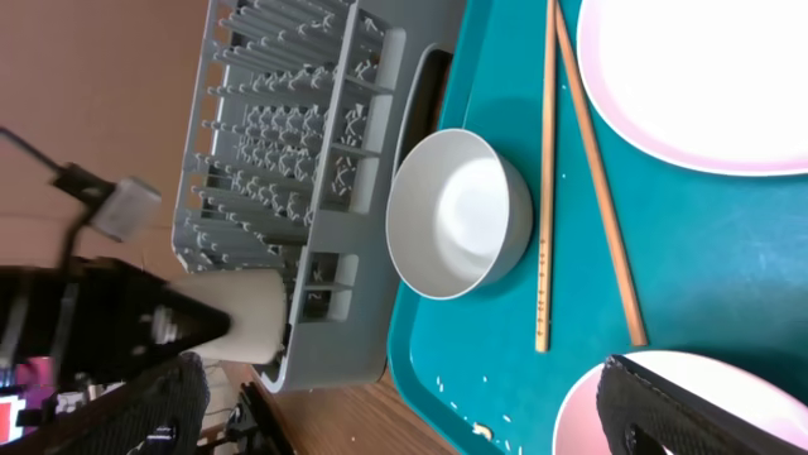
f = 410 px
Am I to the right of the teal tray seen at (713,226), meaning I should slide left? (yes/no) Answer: No
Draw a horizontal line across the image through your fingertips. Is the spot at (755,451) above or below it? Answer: Below
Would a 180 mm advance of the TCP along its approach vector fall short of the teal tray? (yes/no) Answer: No
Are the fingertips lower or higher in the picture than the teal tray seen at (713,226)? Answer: Lower
